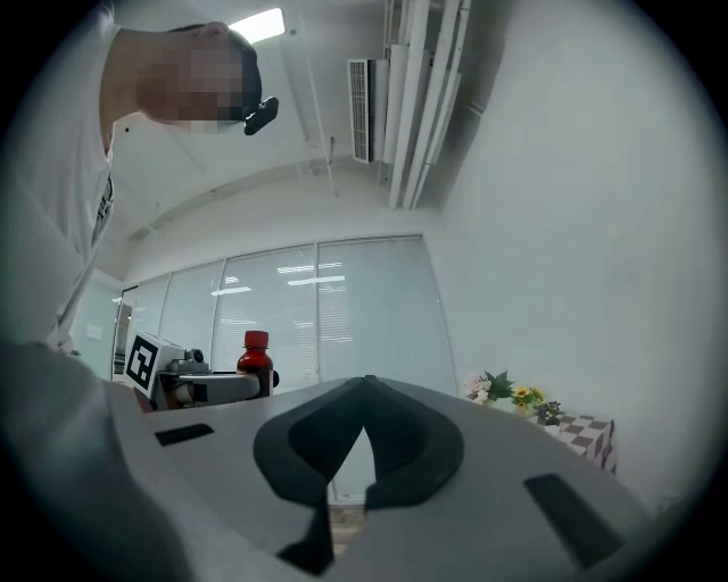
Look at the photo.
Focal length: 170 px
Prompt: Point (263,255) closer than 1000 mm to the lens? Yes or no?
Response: no

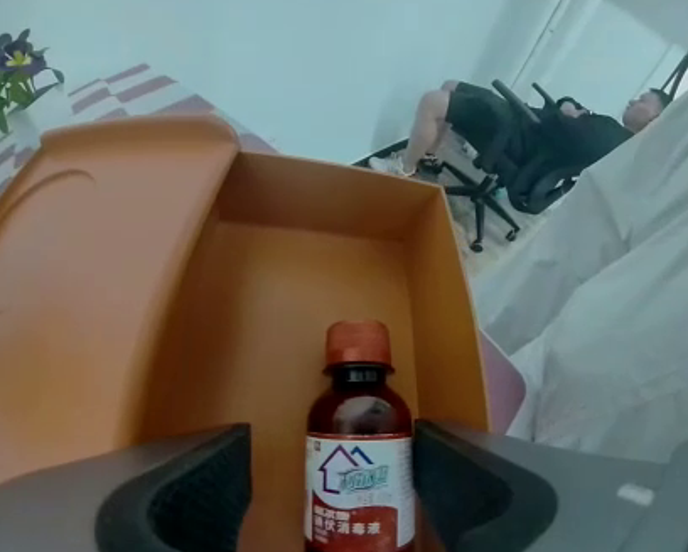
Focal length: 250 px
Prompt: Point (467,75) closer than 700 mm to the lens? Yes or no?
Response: no

